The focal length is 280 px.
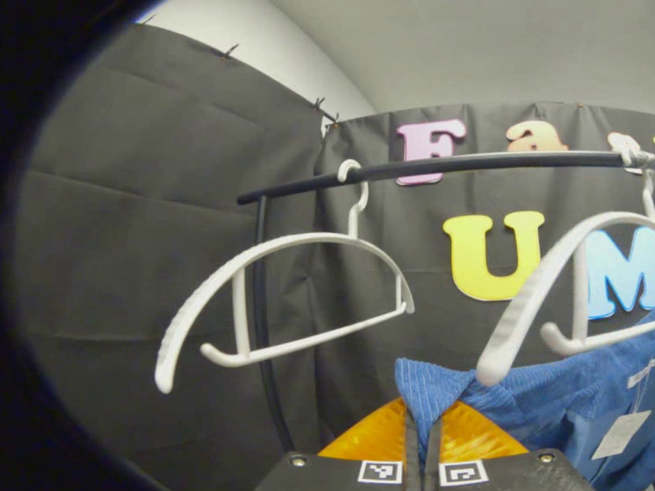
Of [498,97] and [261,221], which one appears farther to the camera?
[498,97]

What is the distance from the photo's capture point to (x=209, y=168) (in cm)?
81.9

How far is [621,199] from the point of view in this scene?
0.501 meters

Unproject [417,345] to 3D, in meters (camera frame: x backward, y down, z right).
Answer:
(-0.786, 0.363, 0.266)

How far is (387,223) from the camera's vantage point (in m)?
0.966

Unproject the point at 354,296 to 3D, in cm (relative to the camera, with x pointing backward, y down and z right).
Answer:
(-94.8, 20.1, 8.9)

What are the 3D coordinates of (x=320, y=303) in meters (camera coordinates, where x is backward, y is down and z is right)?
(-1.013, 0.245, -0.033)

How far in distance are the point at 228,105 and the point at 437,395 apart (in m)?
1.113

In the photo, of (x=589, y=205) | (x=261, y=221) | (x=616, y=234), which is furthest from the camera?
(x=589, y=205)

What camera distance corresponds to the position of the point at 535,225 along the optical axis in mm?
673

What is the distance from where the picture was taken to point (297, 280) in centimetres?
100.7

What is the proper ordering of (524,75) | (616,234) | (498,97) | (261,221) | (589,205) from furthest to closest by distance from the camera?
(498,97) > (524,75) > (589,205) > (616,234) > (261,221)

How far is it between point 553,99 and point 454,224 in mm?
2132

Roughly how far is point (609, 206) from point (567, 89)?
185.2 centimetres

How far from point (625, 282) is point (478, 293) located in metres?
0.482

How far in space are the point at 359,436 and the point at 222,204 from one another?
34.25 inches

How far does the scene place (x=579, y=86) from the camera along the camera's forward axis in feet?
3.775

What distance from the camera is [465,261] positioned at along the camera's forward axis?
781mm

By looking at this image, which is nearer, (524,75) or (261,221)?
(261,221)

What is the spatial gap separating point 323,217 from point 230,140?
1.629ft

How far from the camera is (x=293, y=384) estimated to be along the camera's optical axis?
890 mm

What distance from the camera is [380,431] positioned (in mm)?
91

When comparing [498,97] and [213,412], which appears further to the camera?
[498,97]
